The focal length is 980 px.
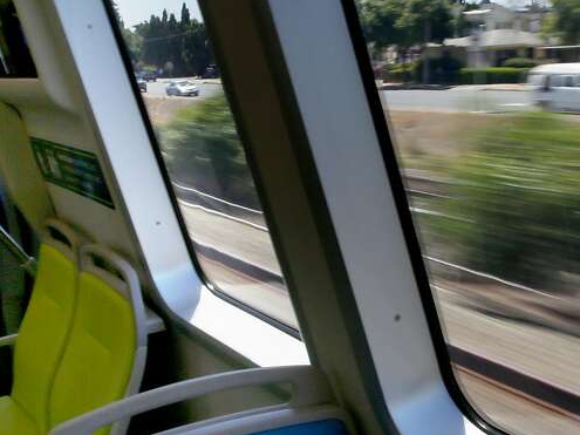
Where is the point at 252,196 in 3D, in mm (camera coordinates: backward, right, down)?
(-3119, -116, -68)

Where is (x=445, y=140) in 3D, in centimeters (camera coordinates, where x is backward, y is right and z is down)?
(-205, 33, -16)

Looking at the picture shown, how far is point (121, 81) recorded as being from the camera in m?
3.74

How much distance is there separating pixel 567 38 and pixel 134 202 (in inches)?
95.6

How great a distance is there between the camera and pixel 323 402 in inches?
89.4

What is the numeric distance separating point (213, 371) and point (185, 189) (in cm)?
70

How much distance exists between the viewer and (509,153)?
1865 millimetres

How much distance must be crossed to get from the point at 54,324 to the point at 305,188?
5.78 ft

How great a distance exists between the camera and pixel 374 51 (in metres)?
2.15

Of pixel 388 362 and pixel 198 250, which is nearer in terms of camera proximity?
pixel 388 362

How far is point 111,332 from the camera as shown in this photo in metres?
3.06

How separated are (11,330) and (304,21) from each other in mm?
4059

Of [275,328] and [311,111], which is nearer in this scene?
[311,111]

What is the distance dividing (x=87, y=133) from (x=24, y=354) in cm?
89

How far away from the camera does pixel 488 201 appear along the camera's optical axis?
1.98 metres

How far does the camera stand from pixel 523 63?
68.5 inches

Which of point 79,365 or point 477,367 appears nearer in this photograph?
point 477,367

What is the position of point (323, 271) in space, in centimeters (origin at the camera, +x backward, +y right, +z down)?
(-224, 8, 12)

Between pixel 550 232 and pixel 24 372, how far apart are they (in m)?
2.54

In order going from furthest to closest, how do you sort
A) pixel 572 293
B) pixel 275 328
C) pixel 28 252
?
1. pixel 28 252
2. pixel 275 328
3. pixel 572 293

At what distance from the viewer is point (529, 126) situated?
1.78 m

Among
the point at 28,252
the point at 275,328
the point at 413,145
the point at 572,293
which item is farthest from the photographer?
the point at 28,252

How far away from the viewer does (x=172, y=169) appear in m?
3.74
